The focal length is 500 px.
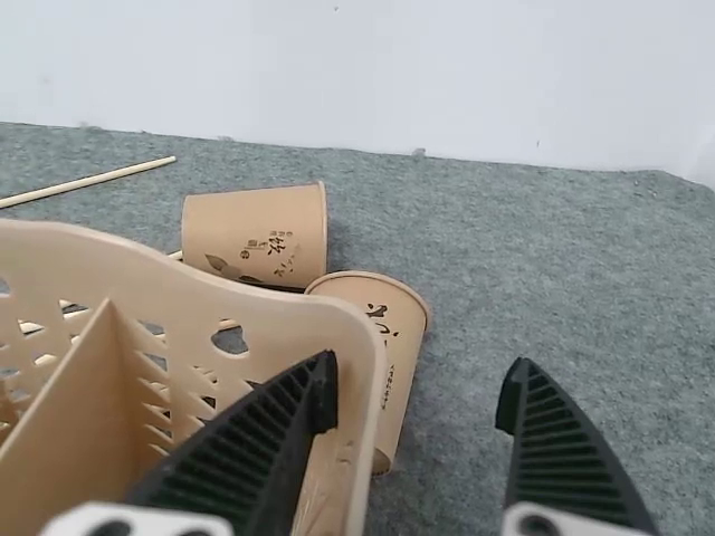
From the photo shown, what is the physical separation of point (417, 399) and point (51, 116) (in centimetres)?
44.6

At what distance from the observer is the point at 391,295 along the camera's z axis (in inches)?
10.78

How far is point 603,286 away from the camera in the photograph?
41.7 cm

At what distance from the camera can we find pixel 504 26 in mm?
473

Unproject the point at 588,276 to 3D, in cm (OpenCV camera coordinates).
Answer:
(18.6, 0.6, 42.5)

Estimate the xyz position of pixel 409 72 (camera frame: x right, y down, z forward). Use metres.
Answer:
(0.041, -0.193, 0.493)

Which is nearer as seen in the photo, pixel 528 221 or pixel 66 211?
pixel 66 211

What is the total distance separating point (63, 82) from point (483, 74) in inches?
15.80

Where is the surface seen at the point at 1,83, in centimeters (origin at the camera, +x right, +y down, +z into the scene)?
(-33.8, -17.2, 46.2)

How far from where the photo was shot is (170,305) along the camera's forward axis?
0.527 ft

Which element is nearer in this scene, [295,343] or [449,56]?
[295,343]

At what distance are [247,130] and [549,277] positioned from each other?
1.076ft

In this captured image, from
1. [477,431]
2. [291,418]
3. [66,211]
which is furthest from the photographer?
[66,211]

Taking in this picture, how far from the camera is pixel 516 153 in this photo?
0.576 meters

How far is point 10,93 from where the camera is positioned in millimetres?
470

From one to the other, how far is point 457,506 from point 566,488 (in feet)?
0.637

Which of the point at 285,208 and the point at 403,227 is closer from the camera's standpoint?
the point at 285,208

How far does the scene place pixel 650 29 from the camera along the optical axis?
1.615ft

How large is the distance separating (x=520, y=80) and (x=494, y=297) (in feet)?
0.836

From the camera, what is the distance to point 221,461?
0.089m

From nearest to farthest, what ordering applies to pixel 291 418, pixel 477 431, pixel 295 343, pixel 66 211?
pixel 291 418 → pixel 295 343 → pixel 477 431 → pixel 66 211

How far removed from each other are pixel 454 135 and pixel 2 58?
1.434ft

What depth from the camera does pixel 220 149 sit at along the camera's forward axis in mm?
504
